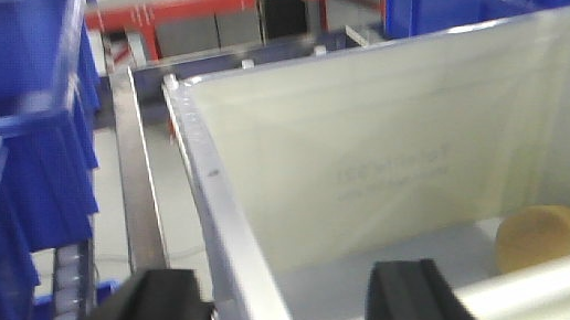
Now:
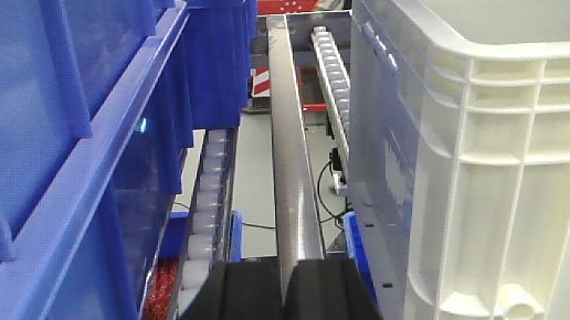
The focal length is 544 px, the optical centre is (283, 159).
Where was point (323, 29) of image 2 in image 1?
[173, 81]
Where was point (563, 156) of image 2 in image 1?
out of view
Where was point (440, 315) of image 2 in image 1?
out of view
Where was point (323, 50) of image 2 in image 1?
[177, 107]
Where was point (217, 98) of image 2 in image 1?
[61, 217]
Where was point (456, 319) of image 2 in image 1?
out of view
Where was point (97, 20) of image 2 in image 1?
out of view
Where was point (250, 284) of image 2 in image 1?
on the gripper
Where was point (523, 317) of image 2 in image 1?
out of view
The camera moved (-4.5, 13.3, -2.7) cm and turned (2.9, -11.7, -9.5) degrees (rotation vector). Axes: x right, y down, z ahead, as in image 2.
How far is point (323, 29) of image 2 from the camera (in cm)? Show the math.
In image 1: (173, 81)
Lens distortion: small
Corrected for the turn = (173, 81) rotated by (-2.9, 11.7, 9.5) degrees = (297, 102)
Parallax in y = 102 - 29 = 73 px
Pixels from centre = 102 - 159 = -57 px
Depth = (focal length × move down - pixels from centre × move ahead) / parallax = (544 × 13.3 - (-57) × (-2.7)) / 73 = (7235.2 - 153.9) / 73 = 7081.3 / 73 = 97.0 cm
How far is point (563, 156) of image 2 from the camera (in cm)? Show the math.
In image 1: out of view, so can't triangulate
Depth ≈ 24.1 cm
